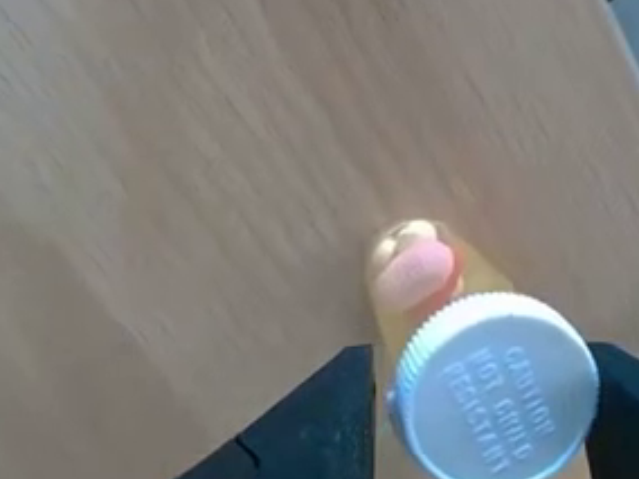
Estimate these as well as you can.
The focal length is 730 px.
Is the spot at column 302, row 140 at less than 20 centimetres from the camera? yes
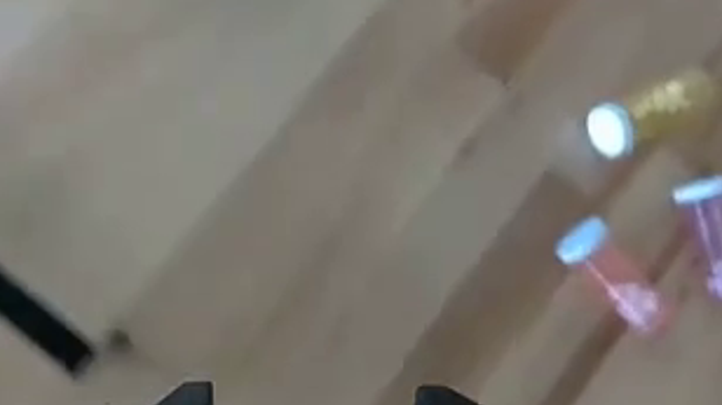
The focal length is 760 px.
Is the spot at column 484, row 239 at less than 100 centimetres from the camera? yes
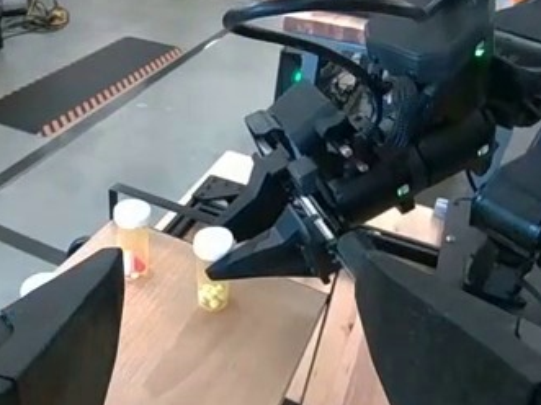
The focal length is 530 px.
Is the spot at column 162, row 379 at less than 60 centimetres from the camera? yes
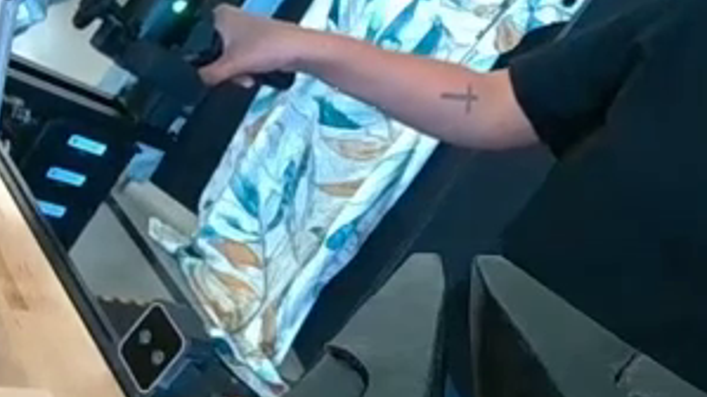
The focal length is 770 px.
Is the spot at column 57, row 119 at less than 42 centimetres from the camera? no
